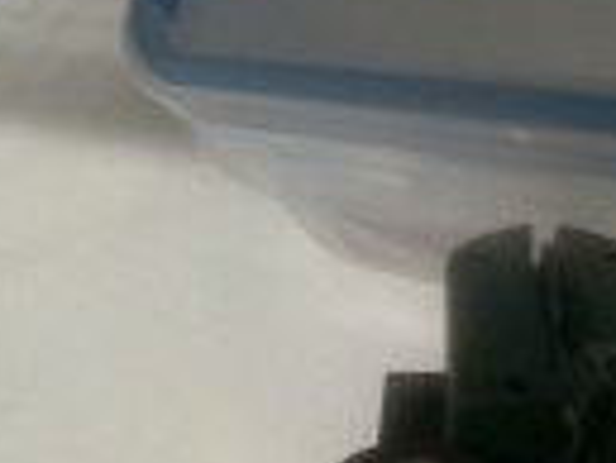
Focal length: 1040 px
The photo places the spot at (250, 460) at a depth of 0.158 m.
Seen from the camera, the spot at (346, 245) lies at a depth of 0.164 m.
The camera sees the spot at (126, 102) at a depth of 0.216 m.
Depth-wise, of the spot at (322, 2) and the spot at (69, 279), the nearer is the spot at (322, 2).
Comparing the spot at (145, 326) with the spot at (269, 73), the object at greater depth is the spot at (145, 326).
